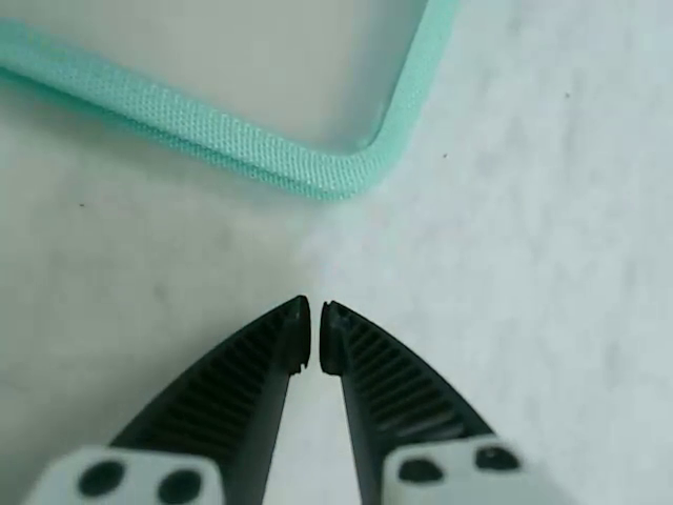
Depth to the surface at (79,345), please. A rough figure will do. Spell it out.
Fifteen centimetres.
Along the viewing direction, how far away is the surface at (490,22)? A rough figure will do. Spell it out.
Nineteen centimetres.
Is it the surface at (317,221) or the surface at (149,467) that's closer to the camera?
The surface at (149,467).
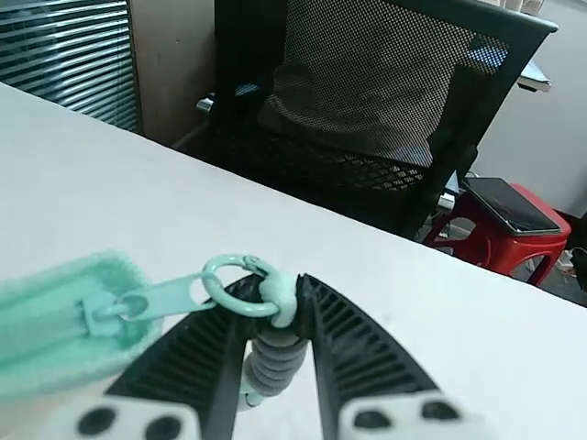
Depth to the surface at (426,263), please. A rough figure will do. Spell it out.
Forty centimetres.
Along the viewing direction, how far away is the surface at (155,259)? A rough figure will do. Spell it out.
Thirty-three centimetres.
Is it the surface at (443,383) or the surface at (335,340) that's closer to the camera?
The surface at (335,340).
